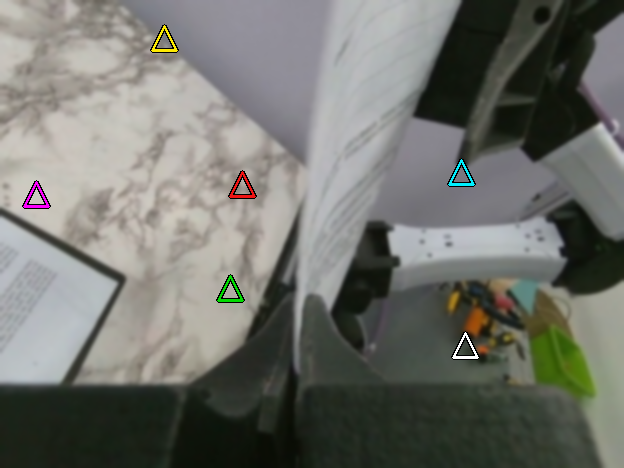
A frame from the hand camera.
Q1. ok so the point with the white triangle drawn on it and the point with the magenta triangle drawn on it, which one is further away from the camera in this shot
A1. point with the white triangle drawn on it

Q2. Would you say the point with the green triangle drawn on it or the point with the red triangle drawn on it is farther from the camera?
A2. point with the red triangle drawn on it

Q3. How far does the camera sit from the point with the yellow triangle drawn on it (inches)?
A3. 29.3

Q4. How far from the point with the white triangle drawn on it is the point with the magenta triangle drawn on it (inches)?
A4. 27.2

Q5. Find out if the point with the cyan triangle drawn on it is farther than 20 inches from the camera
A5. Yes

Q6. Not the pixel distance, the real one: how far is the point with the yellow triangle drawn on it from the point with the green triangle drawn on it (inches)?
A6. 16.9

